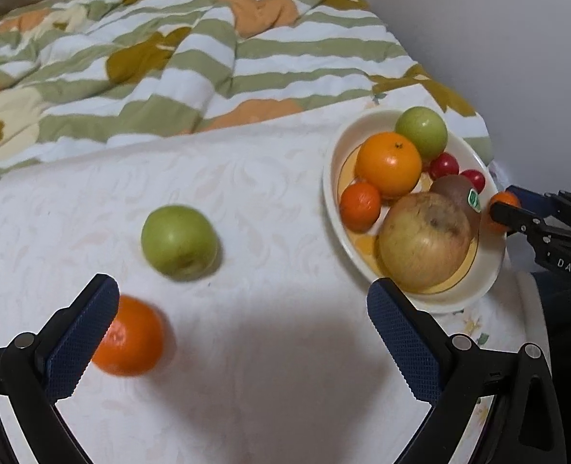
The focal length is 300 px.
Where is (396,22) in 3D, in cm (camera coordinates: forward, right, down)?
(82.3, 43.3, -72.4)

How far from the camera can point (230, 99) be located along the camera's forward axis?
0.513 metres

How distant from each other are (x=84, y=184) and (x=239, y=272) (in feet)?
0.527

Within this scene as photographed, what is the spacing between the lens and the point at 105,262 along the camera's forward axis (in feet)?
0.661

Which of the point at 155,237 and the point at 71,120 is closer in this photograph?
the point at 155,237

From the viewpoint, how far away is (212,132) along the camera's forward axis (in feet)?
0.915

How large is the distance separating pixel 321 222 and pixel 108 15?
882 mm

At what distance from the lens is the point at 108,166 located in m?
0.231

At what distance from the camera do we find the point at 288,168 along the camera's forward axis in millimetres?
261

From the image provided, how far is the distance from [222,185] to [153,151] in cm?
7.7

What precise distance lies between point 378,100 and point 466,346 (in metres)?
0.318

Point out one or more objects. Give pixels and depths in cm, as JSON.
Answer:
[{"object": "striped flowered blanket", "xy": [102, 57], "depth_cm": 46.8}, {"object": "loose tangerine", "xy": [131, 337], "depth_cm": 15.2}, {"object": "loose green apple", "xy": [180, 243], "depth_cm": 17.4}, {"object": "white cloth", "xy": [247, 381], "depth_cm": 19.2}]

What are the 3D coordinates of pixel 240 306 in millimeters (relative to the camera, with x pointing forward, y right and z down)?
(211, -31, 55)

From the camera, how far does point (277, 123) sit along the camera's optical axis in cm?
30.5

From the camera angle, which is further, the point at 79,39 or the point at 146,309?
the point at 79,39

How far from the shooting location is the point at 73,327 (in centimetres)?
6.6

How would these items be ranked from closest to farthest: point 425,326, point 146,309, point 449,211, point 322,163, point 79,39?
point 425,326, point 146,309, point 449,211, point 322,163, point 79,39

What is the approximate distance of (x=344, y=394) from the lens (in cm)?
19.9
